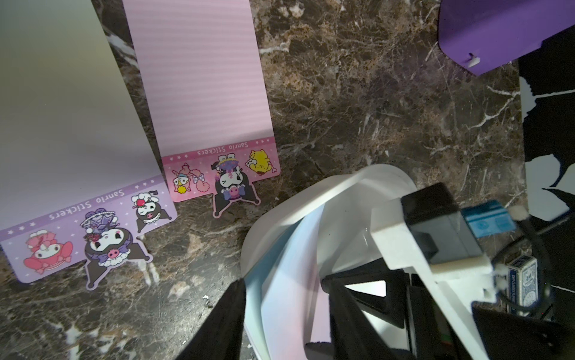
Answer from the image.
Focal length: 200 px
how should the end effector move to reach the pink sheet near (x=202, y=93), relative to itself
A. right: 6 centimetres, up: 7 centimetres and forward: 11 centimetres
B. left: 6 centimetres, down: 7 centimetres and forward: 11 centimetres
C. left: 6 centimetres, up: 7 centimetres and forward: 11 centimetres
D. right: 6 centimetres, down: 7 centimetres and forward: 11 centimetres
C. left: 6 centimetres, up: 7 centimetres and forward: 11 centimetres
How far left/right must the TCP travel to sit in line with the lilac sheet near (x=77, y=155)?
A. left: 14 centimetres
B. right: 14 centimetres
A. left: 14 centimetres
How far does the arm still need to advance before the fingertips are even with the lilac sheet near (x=77, y=155)?
A. 10 centimetres
B. 4 centimetres
C. 3 centimetres
D. 6 centimetres
D. 6 centimetres
